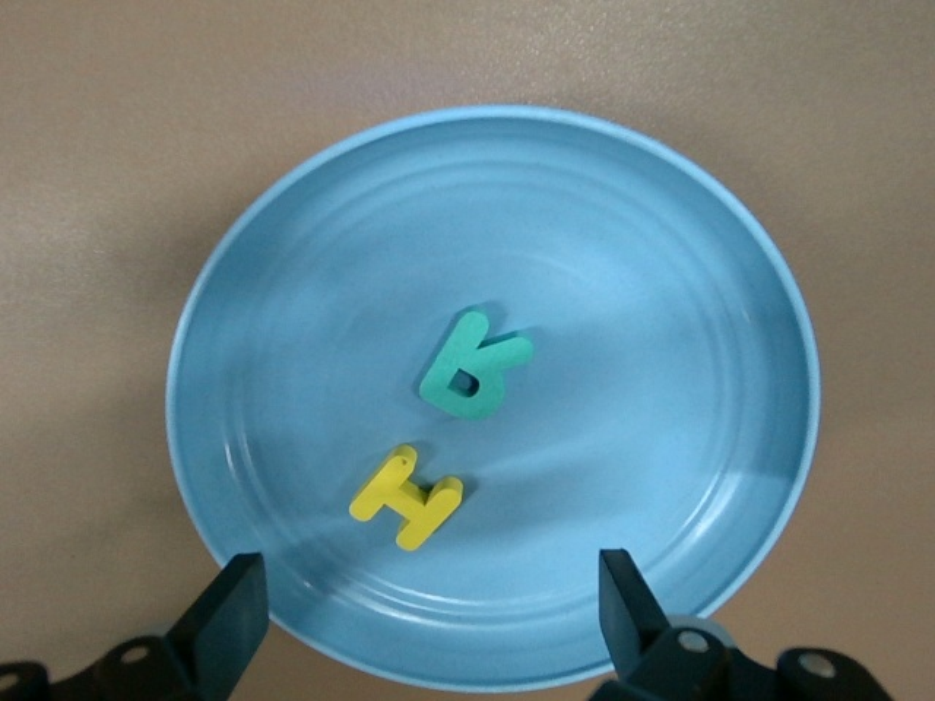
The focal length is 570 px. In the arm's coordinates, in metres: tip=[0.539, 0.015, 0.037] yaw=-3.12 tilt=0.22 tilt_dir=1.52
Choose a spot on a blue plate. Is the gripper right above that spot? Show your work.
Blue plate: at (653, 430)
Going straight down, the gripper lands at: (439, 499)
Gap right in the image ≈ 0.074 m
Gap up in the image ≈ 0.022 m
Image right, in the arm's axes = (cos(yaw), sin(yaw)) = (cos(-3.12), sin(-3.12)) = (-1.000, -0.022)
Image up, in the arm's axes = (-sin(yaw), cos(yaw)) = (0.022, -1.000)
Move = gap right * image right + gap up * image up = 0.074 * (-1.000, -0.022) + 0.022 * (0.022, -1.000) = (-0.074, -0.024) m
New position = tip + move = (0.539, 0.015) + (-0.074, -0.024) = (0.465, -0.009) m
Distance to move = sqrt((-0.074)^2 + (-0.024)^2) = 0.078 m
Lined up (within 0.02 m)? 0.078 >= 0.02, so no
